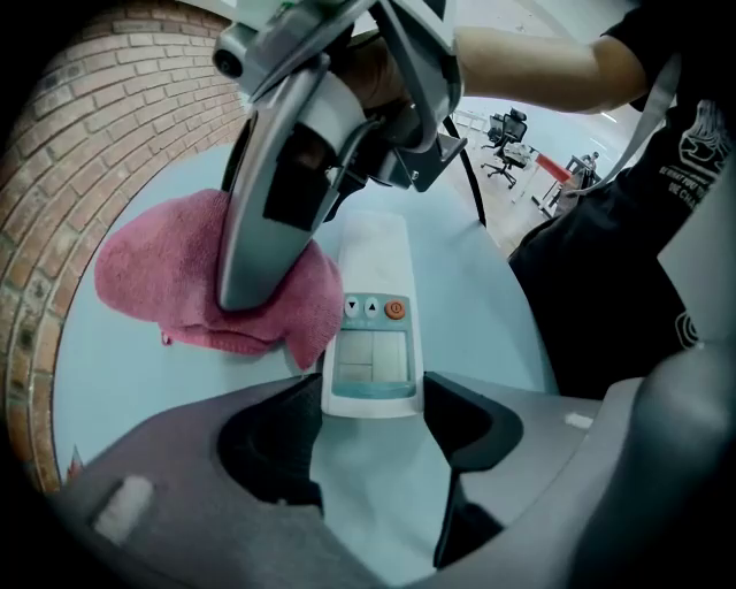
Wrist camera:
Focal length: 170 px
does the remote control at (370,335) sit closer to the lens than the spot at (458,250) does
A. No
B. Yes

B

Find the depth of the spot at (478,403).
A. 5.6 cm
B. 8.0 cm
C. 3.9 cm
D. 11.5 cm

C

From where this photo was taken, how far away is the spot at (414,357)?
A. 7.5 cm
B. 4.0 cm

A

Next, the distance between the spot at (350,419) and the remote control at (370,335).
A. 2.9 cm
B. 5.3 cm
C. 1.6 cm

B

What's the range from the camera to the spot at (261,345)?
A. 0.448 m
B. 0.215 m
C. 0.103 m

C

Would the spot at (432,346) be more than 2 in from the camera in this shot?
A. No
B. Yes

B

